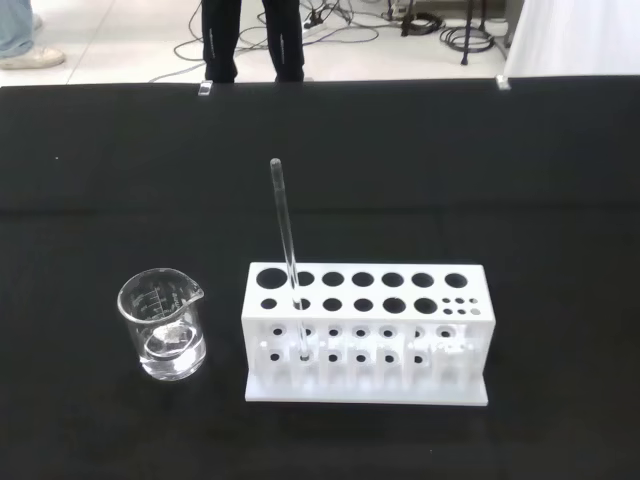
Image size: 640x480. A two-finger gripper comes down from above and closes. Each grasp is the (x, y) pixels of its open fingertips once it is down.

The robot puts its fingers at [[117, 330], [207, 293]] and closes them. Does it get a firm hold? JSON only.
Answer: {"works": true}

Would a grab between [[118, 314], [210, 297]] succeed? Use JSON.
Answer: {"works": true}

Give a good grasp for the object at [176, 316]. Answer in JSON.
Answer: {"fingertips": [[116, 328], [212, 299]]}

